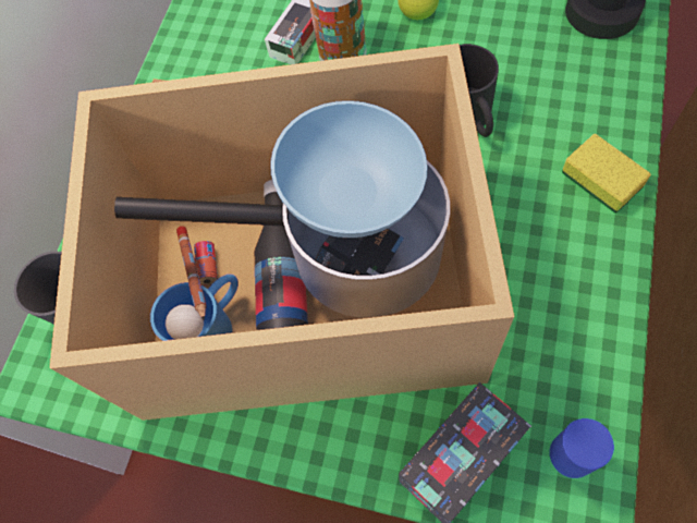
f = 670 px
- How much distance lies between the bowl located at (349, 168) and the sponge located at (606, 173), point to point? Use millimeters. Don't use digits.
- Three hundred thirty-four millimetres
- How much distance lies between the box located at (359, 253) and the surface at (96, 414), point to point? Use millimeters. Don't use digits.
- Three hundred sixty-nine millimetres
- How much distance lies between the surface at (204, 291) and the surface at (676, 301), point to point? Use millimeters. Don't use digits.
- Seven hundred eighty-nine millimetres
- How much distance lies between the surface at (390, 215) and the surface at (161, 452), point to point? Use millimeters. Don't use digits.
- Three hundred seventy-five millimetres
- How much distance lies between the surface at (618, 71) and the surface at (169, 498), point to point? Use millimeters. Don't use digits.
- One thousand two hundred forty-seven millimetres
